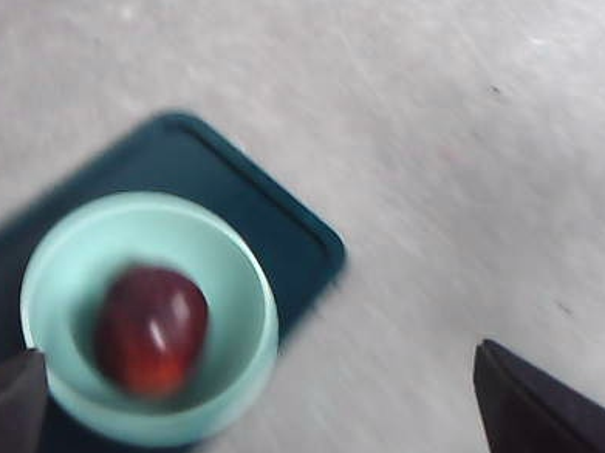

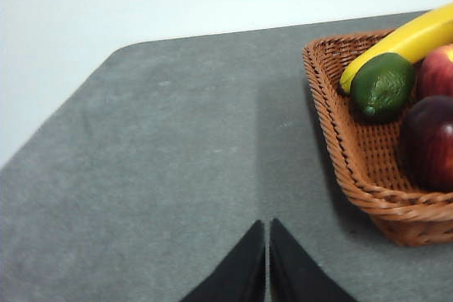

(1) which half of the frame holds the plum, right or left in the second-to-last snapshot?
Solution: left
